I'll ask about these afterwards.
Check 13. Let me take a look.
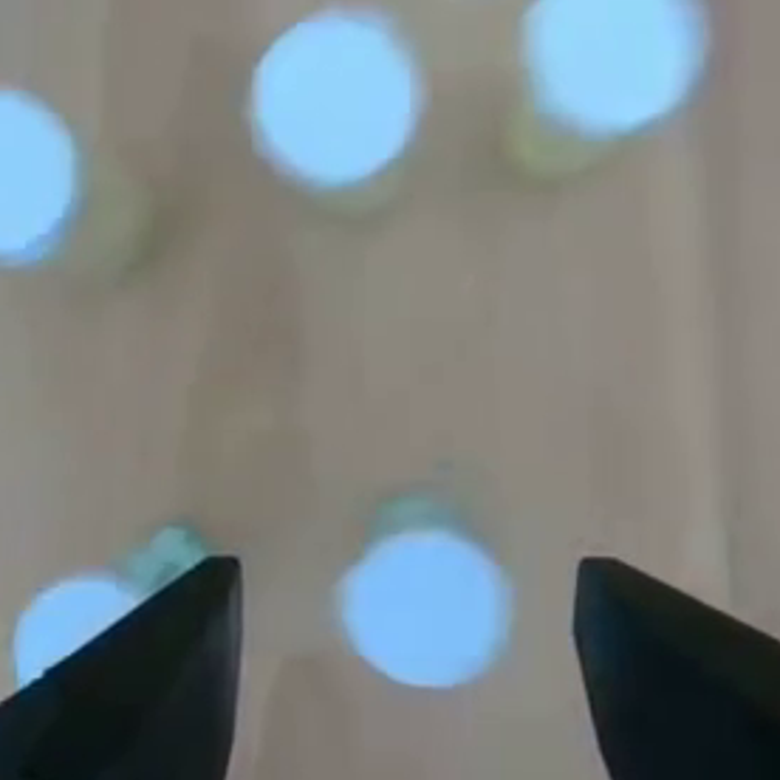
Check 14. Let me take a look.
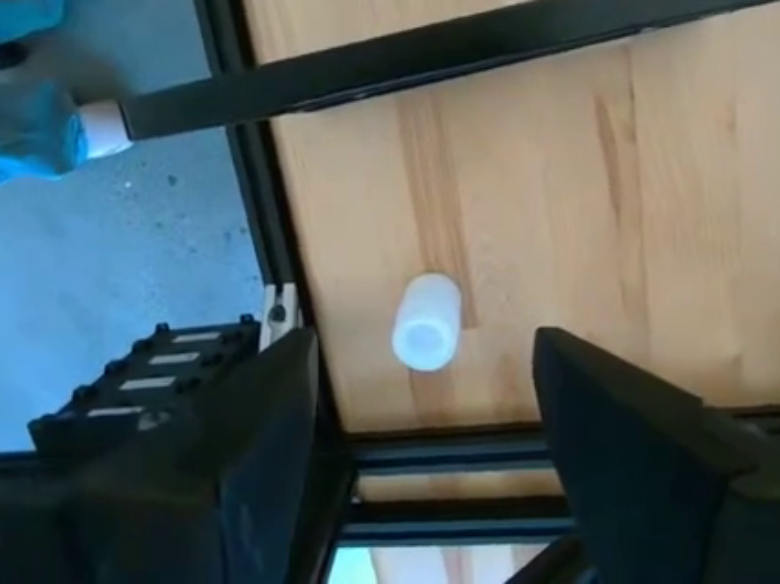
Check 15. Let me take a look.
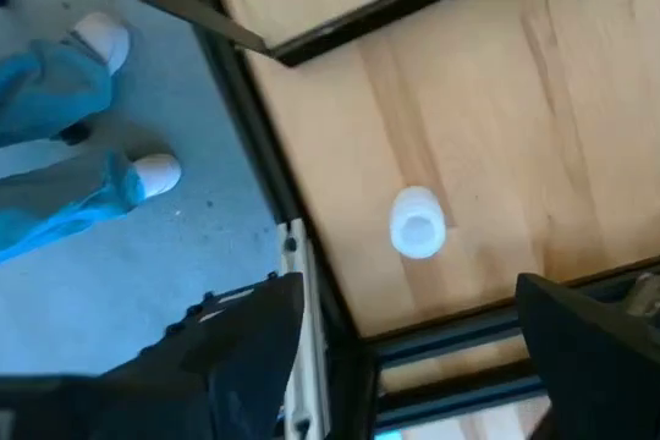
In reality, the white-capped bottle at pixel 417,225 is 3.2 cm wide.
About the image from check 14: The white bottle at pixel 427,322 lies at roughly 29.2 cm from the camera.
